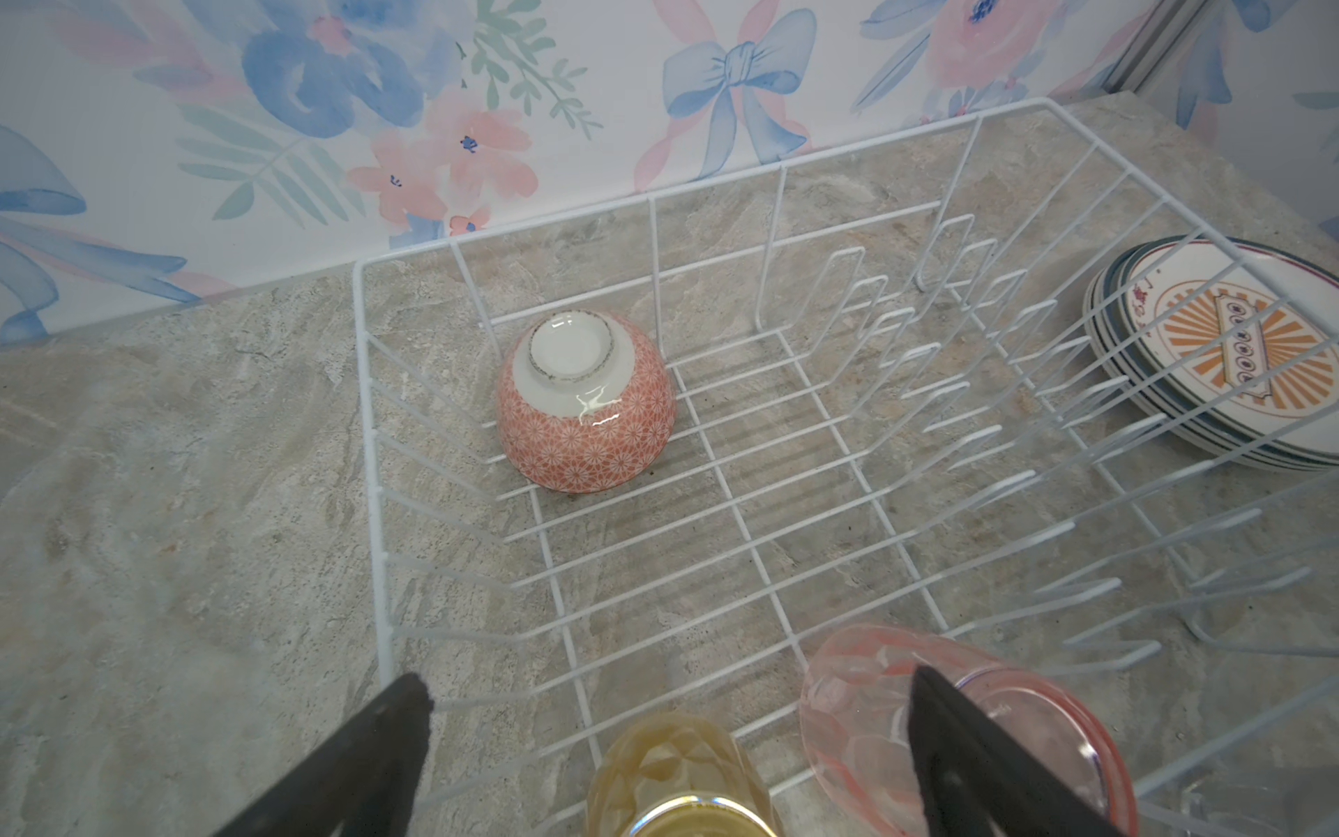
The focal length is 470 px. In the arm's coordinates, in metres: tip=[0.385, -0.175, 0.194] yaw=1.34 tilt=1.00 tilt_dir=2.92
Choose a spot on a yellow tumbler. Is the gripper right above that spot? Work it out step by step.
Yellow tumbler: at (674, 775)
Where the gripper would land: (658, 719)
Offset right in the picture ≈ 0.006 m
Offset up in the picture ≈ -0.017 m
Picture right, in the arm's axes = (cos(yaw), sin(yaw)) = (cos(1.34), sin(1.34)) = (0.229, 0.973)
Picture up, in the arm's axes = (-sin(yaw), cos(yaw)) = (-0.973, 0.229)
Move = offset right × picture right + offset up × picture up = 0.006 × (0.229, 0.973) + (-0.017) × (-0.973, 0.229) = (0.018, 0.002) m
New position = tip + move = (0.385, -0.175) + (0.018, 0.002) = (0.403, -0.173) m
Length of the move = √(0.018² + 0.002²) = 0.018 m
Lined up (within 0.02 m)? 0.018 < 0.02, so yes
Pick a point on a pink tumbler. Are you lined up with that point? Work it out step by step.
Pink tumbler: at (855, 710)
Where the gripper would land: (658, 719)
Offset right in the picture ≈ 0.078 m
Offset up in the picture ≈ 0.001 m
Picture right, in the arm's axes = (cos(yaw), sin(yaw)) = (cos(1.34), sin(1.34)) = (0.229, 0.973)
Picture up, in the arm's axes = (-sin(yaw), cos(yaw)) = (-0.973, 0.229)
Move = offset right × picture right + offset up × picture up = 0.078 × (0.229, 0.973) + 0.001 × (-0.973, 0.229) = (0.017, 0.076) m
New position = tip + move = (0.385, -0.175) + (0.017, 0.076) = (0.402, -0.099) m
Length of the move = √(0.017² + 0.076²) = 0.078 m
Lined up (within 0.02 m)? 0.078 ≥ 0.02, so no
